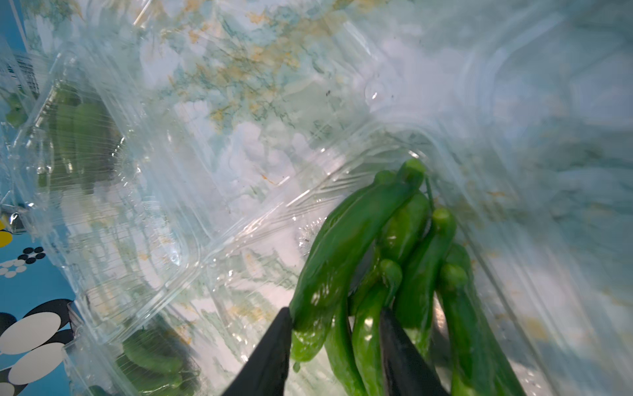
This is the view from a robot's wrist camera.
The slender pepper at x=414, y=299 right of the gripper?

Yes.

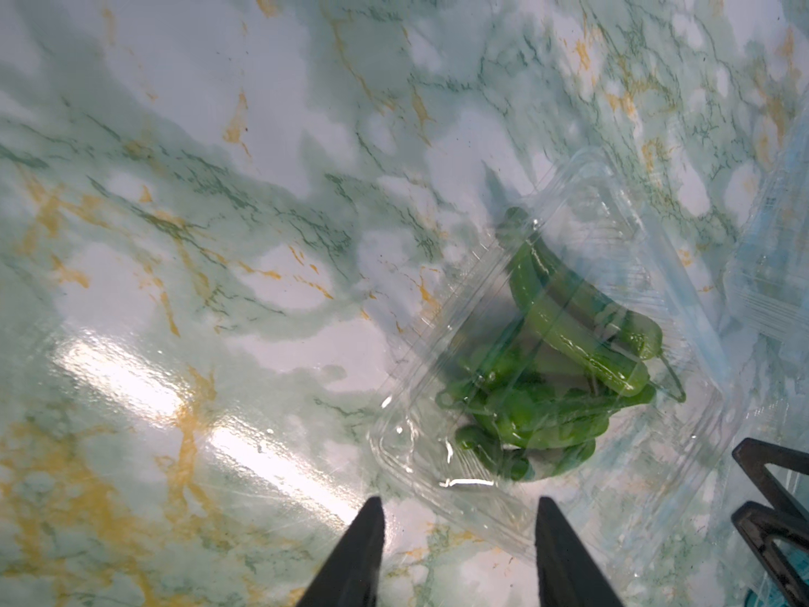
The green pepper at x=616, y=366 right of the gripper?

Yes.

